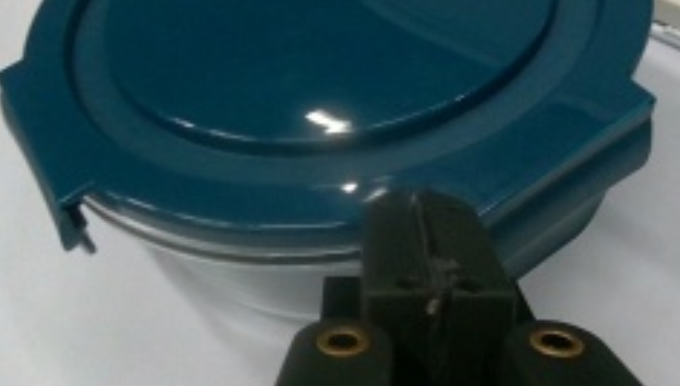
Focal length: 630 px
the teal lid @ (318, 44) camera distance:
13.4 cm
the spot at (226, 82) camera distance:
13.3 cm
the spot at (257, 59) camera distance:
13.4 cm
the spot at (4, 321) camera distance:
18.5 cm
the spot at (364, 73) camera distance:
13.3 cm
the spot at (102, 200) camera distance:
12.9 cm
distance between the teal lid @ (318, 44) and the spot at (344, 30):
0.6 cm
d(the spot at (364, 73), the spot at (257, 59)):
2.3 cm
